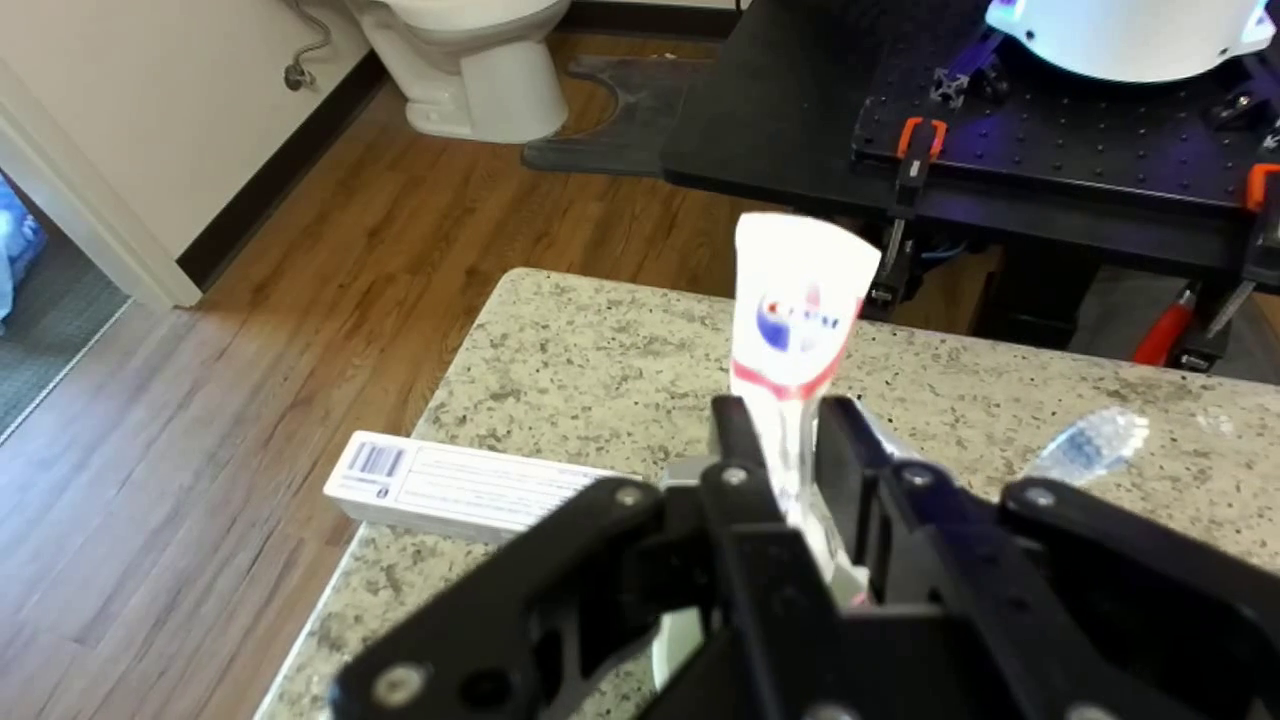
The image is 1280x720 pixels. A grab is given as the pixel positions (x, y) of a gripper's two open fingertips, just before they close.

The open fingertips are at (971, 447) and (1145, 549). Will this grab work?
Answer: Yes

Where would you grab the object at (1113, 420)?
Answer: [[1039, 435], [1088, 557]]

